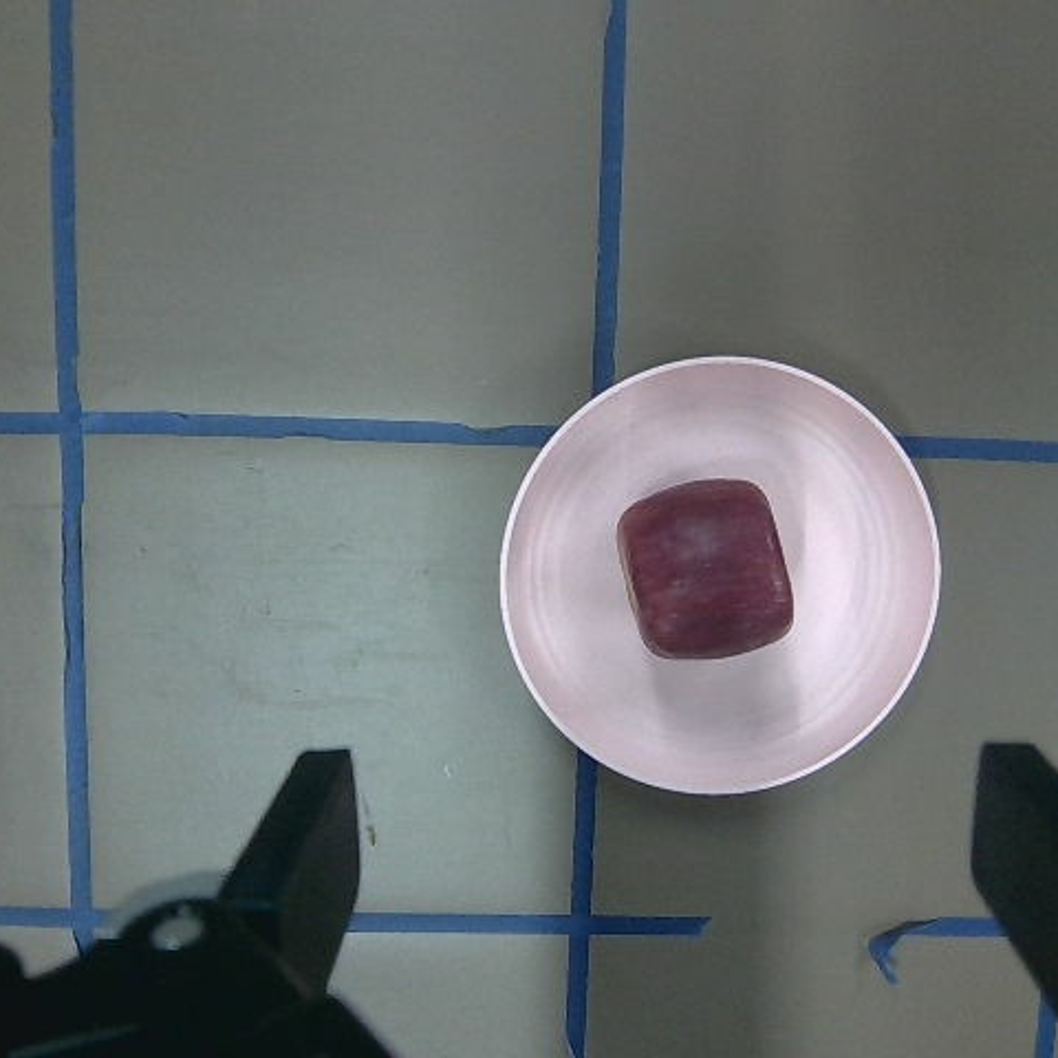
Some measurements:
Of the wide pale pink plate and the dark red apple, the lower depth value goes to the dark red apple.
The span of the wide pale pink plate from edge to edge is 0.194 metres.
The width of the dark red apple is 0.061 metres.
The wide pale pink plate seen at (858, 640) and the dark red apple seen at (704, 567) are 0.119 metres apart.
